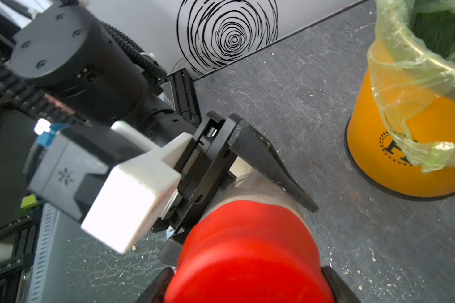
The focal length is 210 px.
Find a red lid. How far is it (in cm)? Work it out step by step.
Position in the image: (250, 293)
Edge pixels: (176, 273), (320, 272)
Span in the image = √((320 - 176)² + (273 - 272)²) = 144 px
Physical span ≈ 5.2 cm
Distance = focal length · physical span / span in the image = 210 · 5.2 / 144 = 7.6 cm
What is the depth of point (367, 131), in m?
0.335
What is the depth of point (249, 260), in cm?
7.0
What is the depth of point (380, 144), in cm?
31.8
